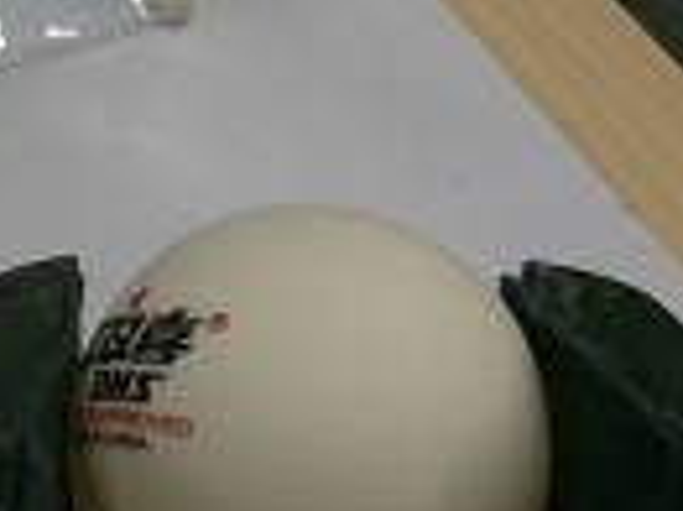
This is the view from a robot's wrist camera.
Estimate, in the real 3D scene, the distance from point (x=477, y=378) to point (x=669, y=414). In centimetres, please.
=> About 1.4 centimetres, straight-line.
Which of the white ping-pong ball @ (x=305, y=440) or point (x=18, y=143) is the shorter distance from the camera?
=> The white ping-pong ball @ (x=305, y=440) is closer to the camera.
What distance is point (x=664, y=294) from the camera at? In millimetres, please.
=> Depth: 364 millimetres.
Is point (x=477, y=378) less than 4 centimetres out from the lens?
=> nope
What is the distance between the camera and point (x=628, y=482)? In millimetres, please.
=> 79 millimetres from the camera.
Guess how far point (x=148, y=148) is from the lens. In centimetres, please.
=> About 33.2 centimetres from the camera.
